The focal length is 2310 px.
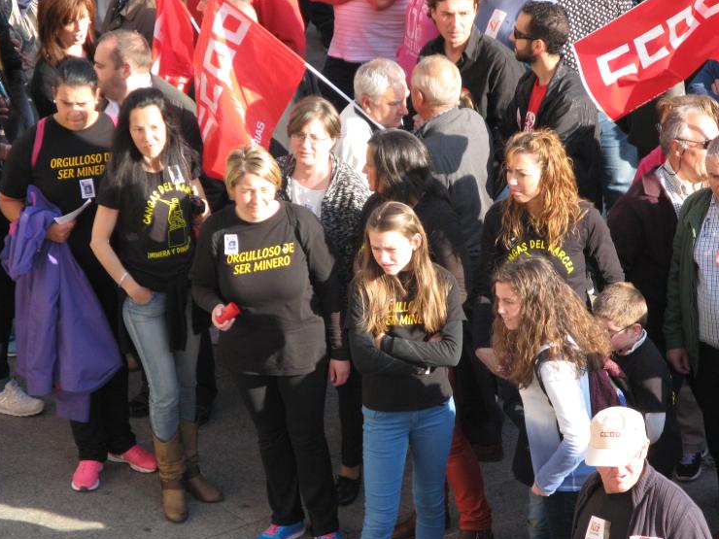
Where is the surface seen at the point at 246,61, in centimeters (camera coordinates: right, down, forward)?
(-61, -112, 1244)

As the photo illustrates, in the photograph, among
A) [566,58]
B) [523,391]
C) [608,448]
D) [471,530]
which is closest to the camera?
[608,448]

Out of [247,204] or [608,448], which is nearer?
[608,448]

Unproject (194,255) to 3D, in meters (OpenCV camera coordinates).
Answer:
(-0.79, -0.07, 11.12)

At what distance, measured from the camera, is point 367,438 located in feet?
32.2

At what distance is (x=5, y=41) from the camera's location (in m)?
15.1

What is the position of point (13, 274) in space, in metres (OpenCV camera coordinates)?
(-1.79, 0.03, 11.95)

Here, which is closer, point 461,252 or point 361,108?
point 461,252

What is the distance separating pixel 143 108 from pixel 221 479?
2.43m

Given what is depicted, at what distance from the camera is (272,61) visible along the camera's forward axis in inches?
485

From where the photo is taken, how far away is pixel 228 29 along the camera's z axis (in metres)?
12.6

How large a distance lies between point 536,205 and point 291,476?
6.42 ft

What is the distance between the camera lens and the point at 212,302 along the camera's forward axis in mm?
10602

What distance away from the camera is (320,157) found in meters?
11.2

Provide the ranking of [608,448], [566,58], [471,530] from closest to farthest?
[608,448], [471,530], [566,58]

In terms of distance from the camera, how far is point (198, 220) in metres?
11.6

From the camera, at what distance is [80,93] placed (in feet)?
38.4

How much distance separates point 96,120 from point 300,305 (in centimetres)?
202

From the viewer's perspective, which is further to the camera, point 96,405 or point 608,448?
point 96,405

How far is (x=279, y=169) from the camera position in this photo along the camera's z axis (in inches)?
415

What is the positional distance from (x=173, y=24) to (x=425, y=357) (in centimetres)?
485

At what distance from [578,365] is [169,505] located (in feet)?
12.1

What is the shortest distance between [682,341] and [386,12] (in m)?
5.35
